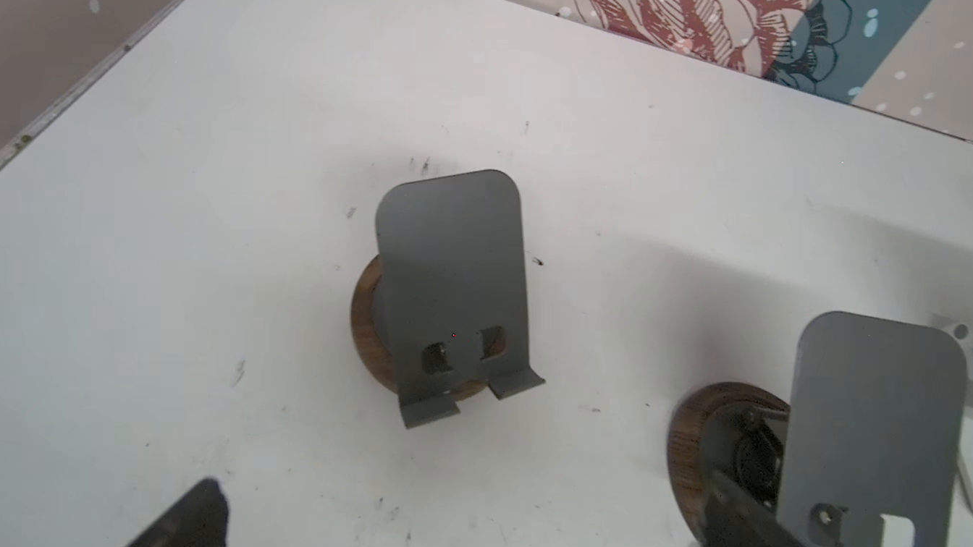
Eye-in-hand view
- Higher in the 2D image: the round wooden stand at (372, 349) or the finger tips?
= the round wooden stand at (372, 349)
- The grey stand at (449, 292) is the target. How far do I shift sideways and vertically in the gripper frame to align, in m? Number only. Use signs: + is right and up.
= -0.002, -0.040
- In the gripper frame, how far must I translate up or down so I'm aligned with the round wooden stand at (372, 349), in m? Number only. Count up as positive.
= -0.086
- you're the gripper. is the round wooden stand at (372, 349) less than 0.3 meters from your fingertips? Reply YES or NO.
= YES
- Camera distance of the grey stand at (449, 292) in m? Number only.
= 0.223
